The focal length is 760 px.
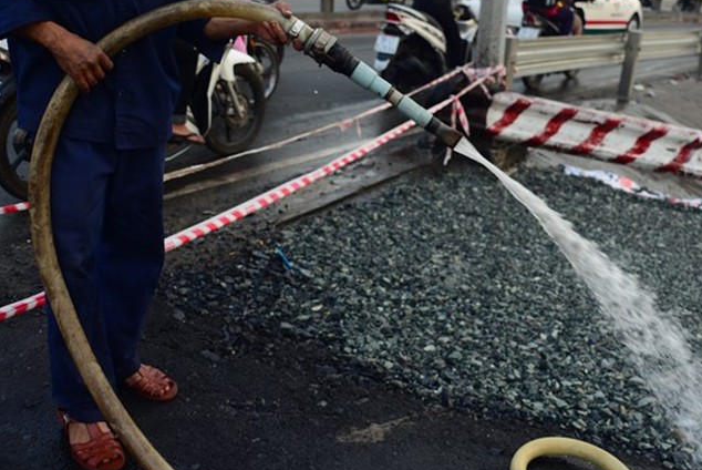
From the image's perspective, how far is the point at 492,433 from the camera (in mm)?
3076

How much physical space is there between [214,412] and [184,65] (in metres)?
3.32

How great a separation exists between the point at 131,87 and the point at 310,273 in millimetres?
1911

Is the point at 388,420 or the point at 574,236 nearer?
the point at 388,420

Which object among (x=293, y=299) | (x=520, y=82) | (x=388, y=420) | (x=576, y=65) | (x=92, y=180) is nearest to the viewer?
(x=92, y=180)

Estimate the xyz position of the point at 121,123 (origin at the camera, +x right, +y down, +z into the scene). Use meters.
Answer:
(-0.75, -0.37, 2.51)

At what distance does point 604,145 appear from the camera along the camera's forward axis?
6238 mm

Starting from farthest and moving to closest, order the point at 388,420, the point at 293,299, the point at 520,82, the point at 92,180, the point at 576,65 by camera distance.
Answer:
the point at 520,82
the point at 576,65
the point at 293,299
the point at 388,420
the point at 92,180

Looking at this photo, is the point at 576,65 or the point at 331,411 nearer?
the point at 331,411

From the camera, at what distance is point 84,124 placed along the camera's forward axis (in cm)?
246

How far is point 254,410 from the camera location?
122 inches

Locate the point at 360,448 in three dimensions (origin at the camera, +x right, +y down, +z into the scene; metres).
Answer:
(0.04, 0.80, 2.94)

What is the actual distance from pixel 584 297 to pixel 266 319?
1.75 meters

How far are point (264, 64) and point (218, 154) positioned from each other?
221cm

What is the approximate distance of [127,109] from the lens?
8.26 feet

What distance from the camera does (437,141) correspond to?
6.38m

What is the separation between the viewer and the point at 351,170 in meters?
5.98

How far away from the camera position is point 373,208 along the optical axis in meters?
5.21

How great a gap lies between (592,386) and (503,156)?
3.46 m

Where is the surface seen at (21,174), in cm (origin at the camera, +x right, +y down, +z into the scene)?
(-214, -40, 505)

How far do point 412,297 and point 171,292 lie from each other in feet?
4.09

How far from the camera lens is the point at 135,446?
246cm

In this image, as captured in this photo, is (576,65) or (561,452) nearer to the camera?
(561,452)
